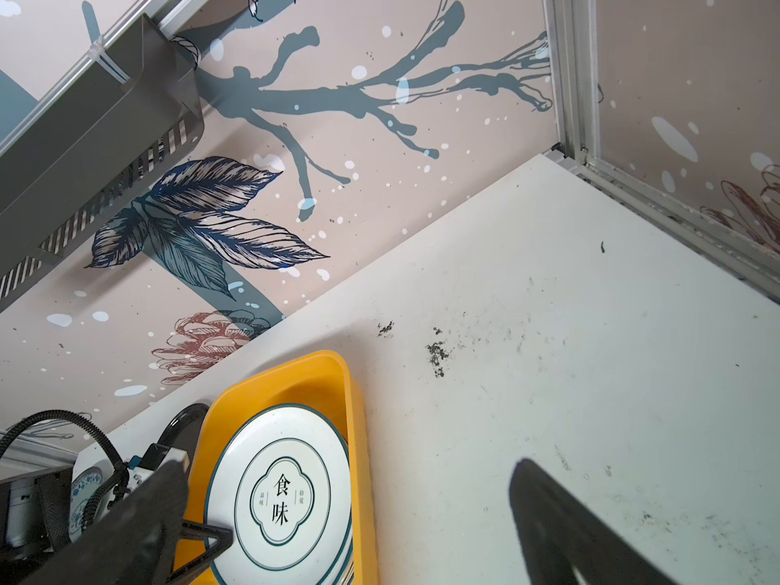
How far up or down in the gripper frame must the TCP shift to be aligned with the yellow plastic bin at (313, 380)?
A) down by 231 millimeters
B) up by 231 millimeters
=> A
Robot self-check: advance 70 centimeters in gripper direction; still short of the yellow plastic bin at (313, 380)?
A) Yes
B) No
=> B
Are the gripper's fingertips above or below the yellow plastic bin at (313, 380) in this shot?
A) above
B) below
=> B
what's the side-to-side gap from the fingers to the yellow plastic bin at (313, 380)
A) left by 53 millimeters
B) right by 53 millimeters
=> A
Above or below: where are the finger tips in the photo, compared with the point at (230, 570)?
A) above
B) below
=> A
